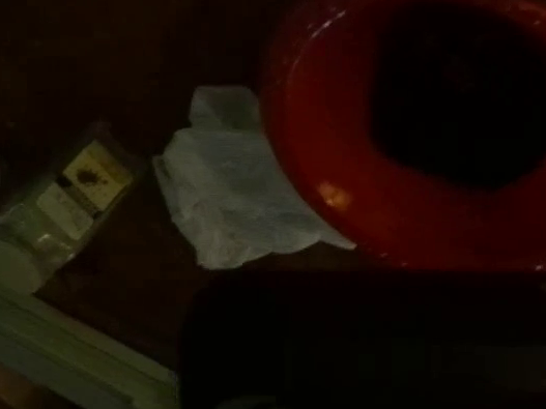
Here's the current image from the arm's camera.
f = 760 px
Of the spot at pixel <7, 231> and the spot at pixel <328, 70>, the spot at pixel <328, 70> is lower.
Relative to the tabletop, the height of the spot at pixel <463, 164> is 1.6 centimetres.
